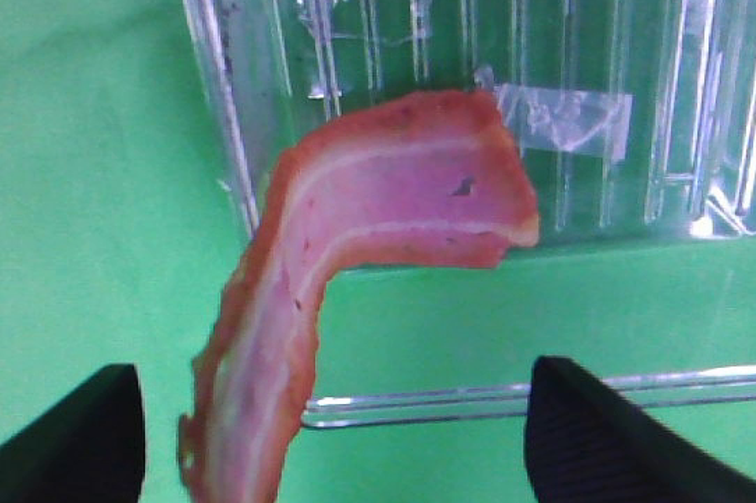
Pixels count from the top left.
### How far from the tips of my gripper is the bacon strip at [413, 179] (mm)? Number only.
68

